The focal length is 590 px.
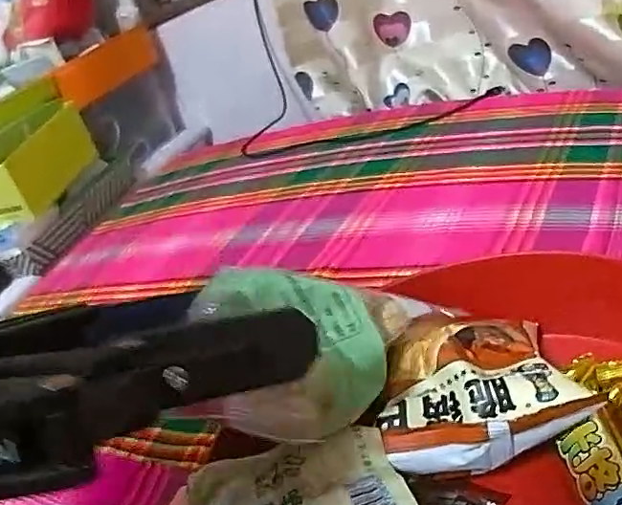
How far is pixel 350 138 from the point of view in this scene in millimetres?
627

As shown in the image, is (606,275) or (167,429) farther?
(167,429)

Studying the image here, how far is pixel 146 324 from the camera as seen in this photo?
0.201 m

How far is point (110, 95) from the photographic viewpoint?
894mm

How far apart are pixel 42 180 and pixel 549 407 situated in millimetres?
736

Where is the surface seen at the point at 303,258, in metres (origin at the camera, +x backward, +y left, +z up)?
(-0.434, 0.005, -0.004)

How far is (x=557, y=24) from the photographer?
0.567 metres

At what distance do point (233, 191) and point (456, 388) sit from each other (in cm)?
46.4

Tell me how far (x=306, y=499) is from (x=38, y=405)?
104 mm

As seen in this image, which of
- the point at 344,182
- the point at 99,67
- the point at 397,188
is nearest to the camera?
the point at 397,188

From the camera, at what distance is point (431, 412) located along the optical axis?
19.0 centimetres

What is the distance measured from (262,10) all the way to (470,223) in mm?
604

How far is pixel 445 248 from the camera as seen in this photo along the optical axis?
0.374m

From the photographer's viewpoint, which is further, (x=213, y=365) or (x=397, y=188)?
(x=397, y=188)

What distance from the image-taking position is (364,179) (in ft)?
1.699

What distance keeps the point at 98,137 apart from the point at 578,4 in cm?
69.3

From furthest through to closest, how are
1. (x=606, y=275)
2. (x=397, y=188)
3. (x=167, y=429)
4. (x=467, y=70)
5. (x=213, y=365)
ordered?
(x=467, y=70) → (x=397, y=188) → (x=167, y=429) → (x=606, y=275) → (x=213, y=365)

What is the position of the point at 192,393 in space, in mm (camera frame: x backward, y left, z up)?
(-132, 28, -31)

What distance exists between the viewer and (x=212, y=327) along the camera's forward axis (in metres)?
0.141

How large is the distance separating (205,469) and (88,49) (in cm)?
82.8

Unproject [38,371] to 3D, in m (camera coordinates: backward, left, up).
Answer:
(-0.116, 0.059, -0.021)

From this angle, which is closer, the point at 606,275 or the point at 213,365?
the point at 213,365

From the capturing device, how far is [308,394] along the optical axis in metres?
0.171
